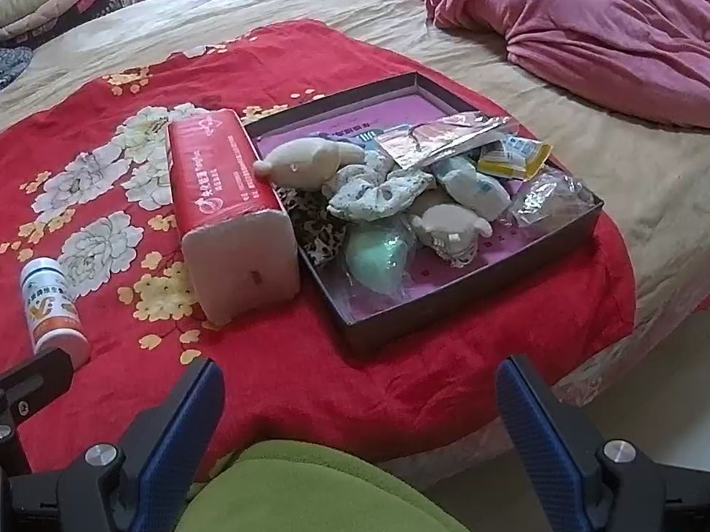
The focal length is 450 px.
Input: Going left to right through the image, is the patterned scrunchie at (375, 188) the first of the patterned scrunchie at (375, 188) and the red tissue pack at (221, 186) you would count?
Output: no
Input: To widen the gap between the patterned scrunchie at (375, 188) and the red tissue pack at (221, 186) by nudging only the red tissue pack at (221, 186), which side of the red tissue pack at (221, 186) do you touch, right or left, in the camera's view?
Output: right
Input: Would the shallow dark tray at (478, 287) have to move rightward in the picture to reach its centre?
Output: no
